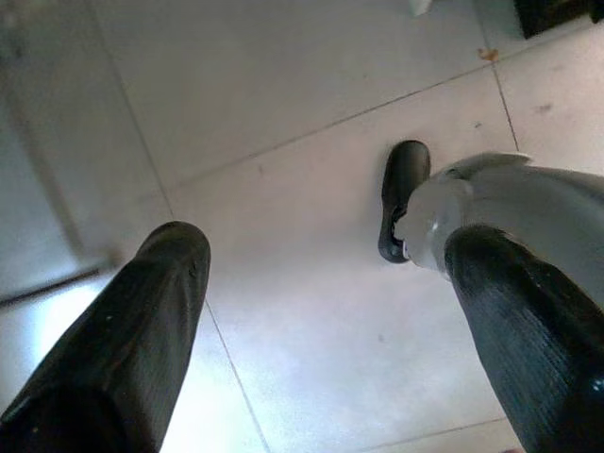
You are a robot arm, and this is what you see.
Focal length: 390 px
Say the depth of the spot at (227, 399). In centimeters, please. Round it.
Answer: 73 cm
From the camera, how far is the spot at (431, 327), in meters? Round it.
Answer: 0.65 m
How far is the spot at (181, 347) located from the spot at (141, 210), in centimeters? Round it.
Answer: 65 cm
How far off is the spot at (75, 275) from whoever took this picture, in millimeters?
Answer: 716 mm
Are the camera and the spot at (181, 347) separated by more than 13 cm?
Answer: no
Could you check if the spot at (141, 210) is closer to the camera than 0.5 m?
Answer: no
